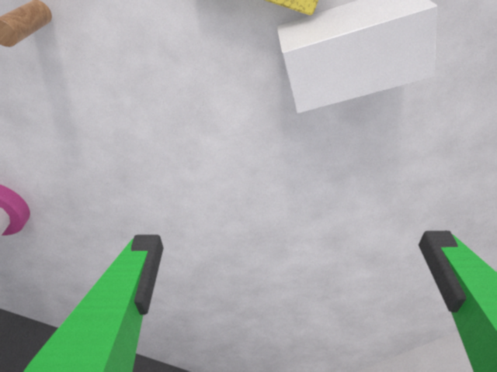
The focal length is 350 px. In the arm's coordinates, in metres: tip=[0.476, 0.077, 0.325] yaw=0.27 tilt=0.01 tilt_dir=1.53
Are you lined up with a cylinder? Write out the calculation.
Cylinder: at (23, 22)
Going straight down, the gripper lands at: (263, 14)
Error right in the picture: about -0.201 m
Error up in the picture: about 0.012 m (measured in the arm's xy plane; from this camera angle, the point appears below the landing spot)
Picture right, in the arm's axes = (cos(yaw), sin(yaw)) = (cos(0.27), sin(0.27)) = (0.964, 0.267)
Picture up, in the arm's axes = (-sin(yaw), cos(yaw)) = (-0.267, 0.964)
Move = error right * picture right + error up * picture up = -0.201 * (0.964, 0.267) + 0.012 * (-0.267, 0.964) = (-0.197, -0.042) m
New position = tip + move = (0.476, 0.077) + (-0.197, -0.042) = (0.279, 0.035) m
Length of the move = sqrt((-0.197)^2 + (-0.042)^2) = 0.201 m
Lined up (within 0.02 m)? 0.201 >= 0.02, so no
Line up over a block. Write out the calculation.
Block: at (358, 49)
Going straight down, the gripper lands at: (263, 14)
Error right in the picture: about 0.074 m
Error up in the picture: about -0.011 m
Picture right, in the arm's axes = (cos(yaw), sin(yaw)) = (cos(0.27), sin(0.27)) = (0.964, 0.267)
Picture up, in the arm's axes = (-sin(yaw), cos(yaw)) = (-0.267, 0.964)
Move = error right * picture right + error up * picture up = 0.074 * (0.964, 0.267) + (-0.011) * (-0.267, 0.964) = (0.074, 0.009) m
New position = tip + move = (0.476, 0.077) + (0.074, 0.009) = (0.550, 0.086) m
Length of the move = sqrt(0.074^2 + 0.009^2) = 0.075 m
Lined up already (within 0.02 m)? 0.075 >= 0.02, so no
